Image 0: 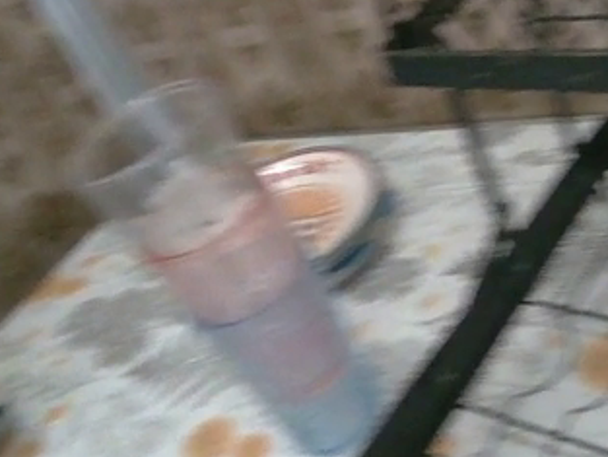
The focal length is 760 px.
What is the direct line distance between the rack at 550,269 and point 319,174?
267 millimeters

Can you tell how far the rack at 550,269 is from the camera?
545 millimeters

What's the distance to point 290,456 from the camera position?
523 millimeters

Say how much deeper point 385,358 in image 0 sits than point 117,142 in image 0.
136 millimeters

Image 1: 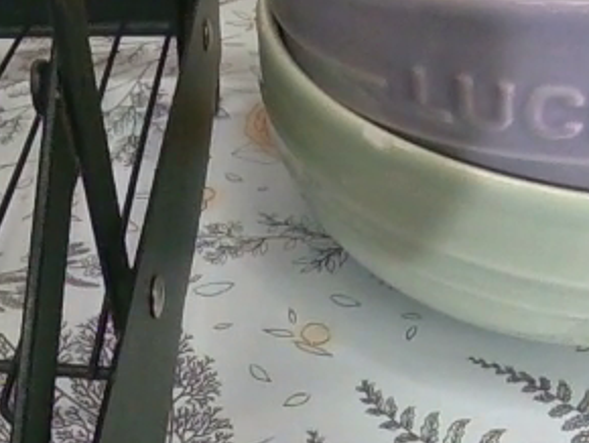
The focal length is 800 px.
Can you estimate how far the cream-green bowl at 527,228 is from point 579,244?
9 millimeters

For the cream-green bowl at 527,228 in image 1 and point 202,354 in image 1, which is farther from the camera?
Point 202,354 in image 1

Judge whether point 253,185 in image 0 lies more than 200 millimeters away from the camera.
Yes

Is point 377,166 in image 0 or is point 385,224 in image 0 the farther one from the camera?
Point 377,166 in image 0

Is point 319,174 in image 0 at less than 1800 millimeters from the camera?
Yes

